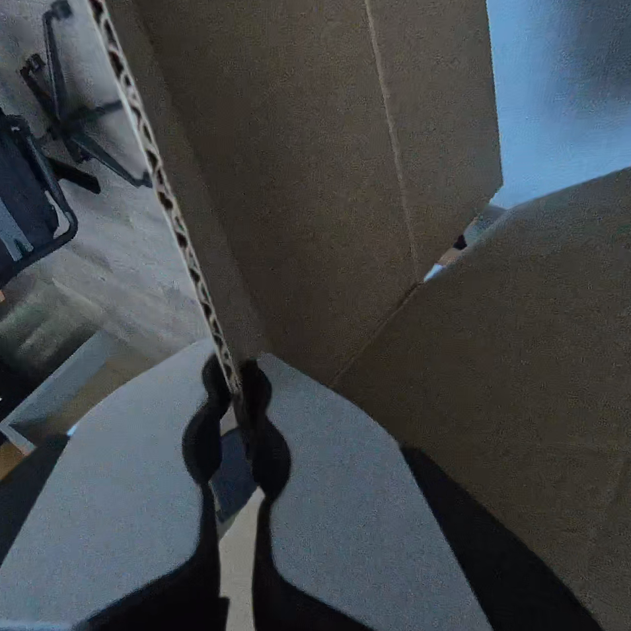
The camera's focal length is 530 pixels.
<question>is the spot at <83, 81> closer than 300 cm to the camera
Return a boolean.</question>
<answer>true</answer>
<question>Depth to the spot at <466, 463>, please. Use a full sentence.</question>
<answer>From where the picture was taken, the spot at <466, 463> is about 15.5 cm away.</answer>
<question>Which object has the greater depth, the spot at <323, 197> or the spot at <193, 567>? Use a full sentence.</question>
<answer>For the spot at <323, 197> versus the spot at <193, 567>, the deeper object is the spot at <323, 197>.</answer>
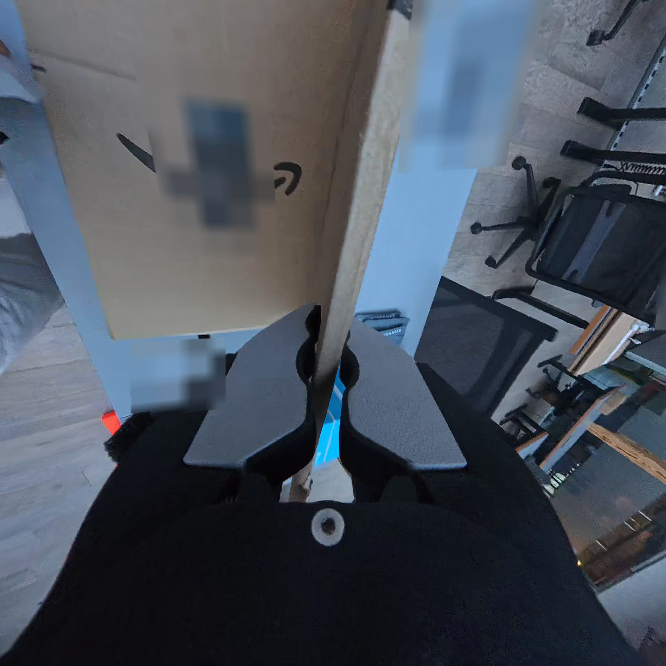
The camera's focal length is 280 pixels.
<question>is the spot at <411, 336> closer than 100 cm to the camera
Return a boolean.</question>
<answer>true</answer>
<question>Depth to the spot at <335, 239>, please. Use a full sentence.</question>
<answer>From where the picture was taken, the spot at <335, 239> is about 9.0 cm away.</answer>
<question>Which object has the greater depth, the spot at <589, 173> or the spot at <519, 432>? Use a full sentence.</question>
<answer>For the spot at <589, 173> versus the spot at <519, 432>, the deeper object is the spot at <519, 432>.</answer>
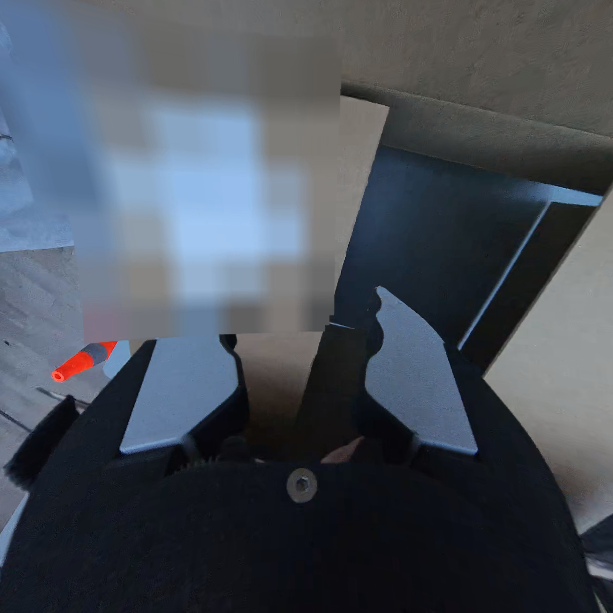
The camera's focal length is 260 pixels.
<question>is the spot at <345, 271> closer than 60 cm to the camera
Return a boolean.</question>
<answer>true</answer>
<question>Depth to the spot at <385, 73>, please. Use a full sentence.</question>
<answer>From where the picture was taken, the spot at <385, 73> is about 9.1 cm away.</answer>
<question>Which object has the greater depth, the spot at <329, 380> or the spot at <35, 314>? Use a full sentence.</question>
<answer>For the spot at <329, 380> versus the spot at <35, 314>, the deeper object is the spot at <35, 314>.</answer>
